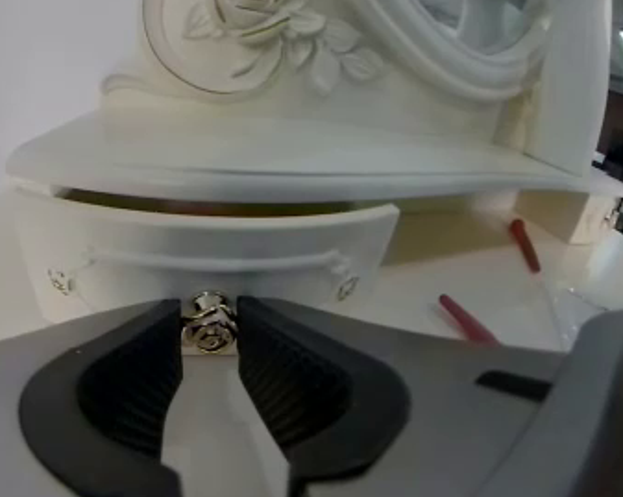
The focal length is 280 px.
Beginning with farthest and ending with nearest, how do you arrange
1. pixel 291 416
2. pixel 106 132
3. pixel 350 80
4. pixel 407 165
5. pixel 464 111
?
1. pixel 464 111
2. pixel 350 80
3. pixel 407 165
4. pixel 106 132
5. pixel 291 416

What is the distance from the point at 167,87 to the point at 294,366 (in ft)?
0.652

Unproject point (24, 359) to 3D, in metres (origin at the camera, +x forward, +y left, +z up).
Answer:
(0.050, 0.071, -0.037)

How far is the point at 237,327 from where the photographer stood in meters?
0.111

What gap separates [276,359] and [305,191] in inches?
2.52

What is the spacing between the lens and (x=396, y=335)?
0.089 m

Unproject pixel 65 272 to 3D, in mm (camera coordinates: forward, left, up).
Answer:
(86, 96, -16)

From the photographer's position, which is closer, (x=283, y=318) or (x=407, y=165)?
(x=283, y=318)

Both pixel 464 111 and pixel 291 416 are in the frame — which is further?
pixel 464 111

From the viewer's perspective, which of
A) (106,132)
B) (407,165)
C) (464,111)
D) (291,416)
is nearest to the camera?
(291,416)

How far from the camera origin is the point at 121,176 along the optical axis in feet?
0.279

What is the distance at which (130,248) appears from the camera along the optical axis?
0.088 meters

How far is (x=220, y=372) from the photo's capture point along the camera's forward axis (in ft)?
0.430

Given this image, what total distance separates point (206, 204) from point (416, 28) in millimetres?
245

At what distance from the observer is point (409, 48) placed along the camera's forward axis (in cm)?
21.6

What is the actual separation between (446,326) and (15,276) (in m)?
0.278

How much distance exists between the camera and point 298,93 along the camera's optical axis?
8.41 inches

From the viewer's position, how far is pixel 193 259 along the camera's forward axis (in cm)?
9.9

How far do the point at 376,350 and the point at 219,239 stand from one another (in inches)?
2.46

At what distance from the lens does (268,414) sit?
0.103 m

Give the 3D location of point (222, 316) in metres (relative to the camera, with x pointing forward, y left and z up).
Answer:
(0.110, 0.034, -0.029)

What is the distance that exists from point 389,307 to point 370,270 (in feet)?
0.202

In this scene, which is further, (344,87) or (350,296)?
(344,87)
